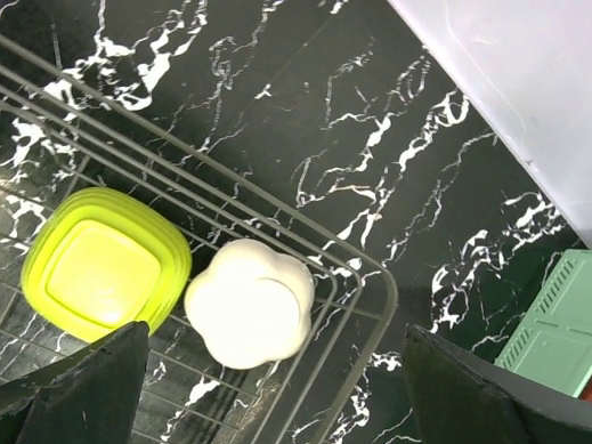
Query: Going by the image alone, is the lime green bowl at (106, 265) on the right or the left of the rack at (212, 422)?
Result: Left
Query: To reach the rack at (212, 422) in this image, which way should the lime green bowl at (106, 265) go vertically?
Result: Down
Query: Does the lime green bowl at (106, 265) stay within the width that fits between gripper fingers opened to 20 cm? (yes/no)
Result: Yes
